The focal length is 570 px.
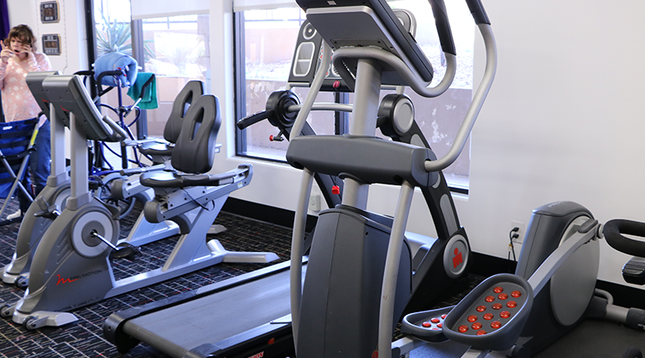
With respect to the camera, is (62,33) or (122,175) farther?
(62,33)

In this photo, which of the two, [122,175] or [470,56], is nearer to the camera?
[470,56]

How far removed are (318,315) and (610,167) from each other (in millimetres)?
2244

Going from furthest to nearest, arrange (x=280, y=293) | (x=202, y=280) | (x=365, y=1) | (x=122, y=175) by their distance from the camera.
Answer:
(x=122, y=175), (x=202, y=280), (x=280, y=293), (x=365, y=1)

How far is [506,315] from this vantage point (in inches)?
90.9

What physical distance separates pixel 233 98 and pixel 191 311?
9.09 ft

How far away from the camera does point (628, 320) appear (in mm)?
2927

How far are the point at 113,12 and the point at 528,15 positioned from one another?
16.6 ft

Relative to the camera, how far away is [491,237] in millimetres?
3712

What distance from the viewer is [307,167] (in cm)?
183

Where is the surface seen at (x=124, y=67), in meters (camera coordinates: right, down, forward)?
(-1.80, -1.01, 5.22)

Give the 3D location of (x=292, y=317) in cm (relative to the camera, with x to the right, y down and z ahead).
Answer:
(-10, 46, 188)

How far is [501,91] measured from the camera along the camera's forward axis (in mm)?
3581

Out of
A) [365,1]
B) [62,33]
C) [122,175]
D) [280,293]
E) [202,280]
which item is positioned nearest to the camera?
[365,1]

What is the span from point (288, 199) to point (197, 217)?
3.71 ft

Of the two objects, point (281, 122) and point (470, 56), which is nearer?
point (281, 122)

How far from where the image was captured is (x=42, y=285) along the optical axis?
3193mm

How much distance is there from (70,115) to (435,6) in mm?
2483

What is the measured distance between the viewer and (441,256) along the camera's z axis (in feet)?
10.6

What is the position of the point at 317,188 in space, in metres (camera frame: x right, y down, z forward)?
(-0.04, 0.08, 4.67)

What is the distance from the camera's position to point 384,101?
2.59 m

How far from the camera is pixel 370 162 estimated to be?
166 centimetres

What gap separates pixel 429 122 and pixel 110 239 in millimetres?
2326
